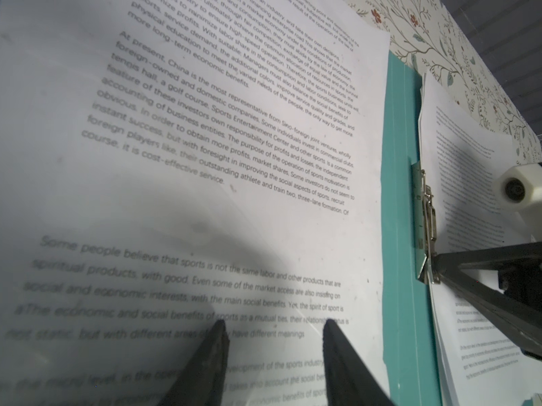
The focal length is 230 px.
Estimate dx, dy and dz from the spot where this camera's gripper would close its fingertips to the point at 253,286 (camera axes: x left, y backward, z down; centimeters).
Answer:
(0.8, -1.5, -1.4)

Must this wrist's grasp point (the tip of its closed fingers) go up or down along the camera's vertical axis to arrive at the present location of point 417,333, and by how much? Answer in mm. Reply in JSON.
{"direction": "down", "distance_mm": 39}

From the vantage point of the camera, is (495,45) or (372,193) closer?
(372,193)

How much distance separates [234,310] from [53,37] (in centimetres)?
12.3

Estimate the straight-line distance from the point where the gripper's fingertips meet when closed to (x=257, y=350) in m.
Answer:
0.02

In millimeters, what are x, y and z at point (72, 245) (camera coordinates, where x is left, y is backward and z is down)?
(68, -79, 13)

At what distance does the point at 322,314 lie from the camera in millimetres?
127

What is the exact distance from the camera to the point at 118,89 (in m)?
0.10

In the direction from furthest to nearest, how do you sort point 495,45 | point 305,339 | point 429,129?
1. point 495,45
2. point 429,129
3. point 305,339

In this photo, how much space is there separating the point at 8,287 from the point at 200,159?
73 mm

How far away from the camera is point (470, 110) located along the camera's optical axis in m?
0.33

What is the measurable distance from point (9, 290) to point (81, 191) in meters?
0.03

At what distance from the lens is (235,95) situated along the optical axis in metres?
0.12

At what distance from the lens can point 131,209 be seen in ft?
0.29

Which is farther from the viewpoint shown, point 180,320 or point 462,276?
point 462,276

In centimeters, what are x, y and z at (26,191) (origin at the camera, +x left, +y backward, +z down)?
(8.0, -7.5, -0.4)

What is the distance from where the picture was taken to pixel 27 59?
8.2 centimetres

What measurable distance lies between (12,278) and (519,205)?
0.33m

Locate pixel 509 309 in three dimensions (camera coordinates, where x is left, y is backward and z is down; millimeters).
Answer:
(-163, -153, 68)

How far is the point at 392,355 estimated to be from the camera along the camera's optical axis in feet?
0.49

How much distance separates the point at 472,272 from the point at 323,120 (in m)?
0.19

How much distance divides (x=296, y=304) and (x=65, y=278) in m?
0.10

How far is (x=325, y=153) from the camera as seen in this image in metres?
0.15

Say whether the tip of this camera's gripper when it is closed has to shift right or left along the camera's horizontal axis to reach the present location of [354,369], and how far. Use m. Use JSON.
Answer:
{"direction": "right", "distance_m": 0.024}

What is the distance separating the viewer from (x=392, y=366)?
0.15m

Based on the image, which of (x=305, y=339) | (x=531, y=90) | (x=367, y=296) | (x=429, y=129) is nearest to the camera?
(x=305, y=339)

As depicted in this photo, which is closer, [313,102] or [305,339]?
[305,339]
